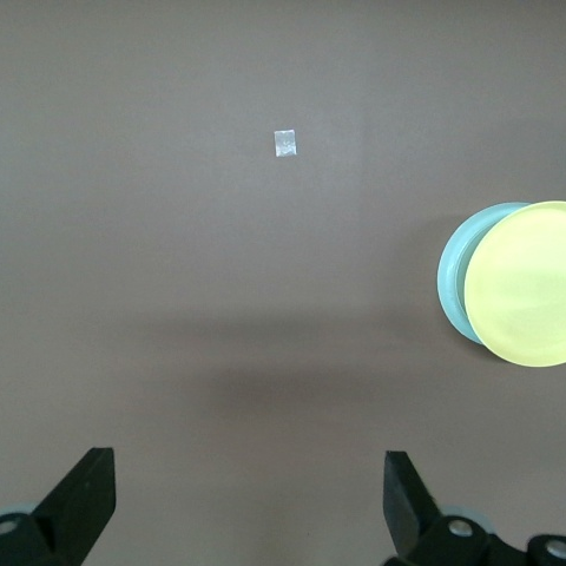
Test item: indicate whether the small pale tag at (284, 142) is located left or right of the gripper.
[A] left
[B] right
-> [B] right
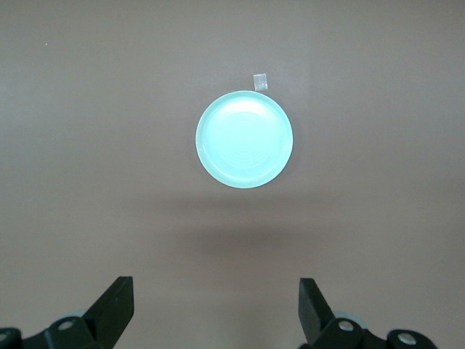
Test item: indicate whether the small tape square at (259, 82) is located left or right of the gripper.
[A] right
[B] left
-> [A] right
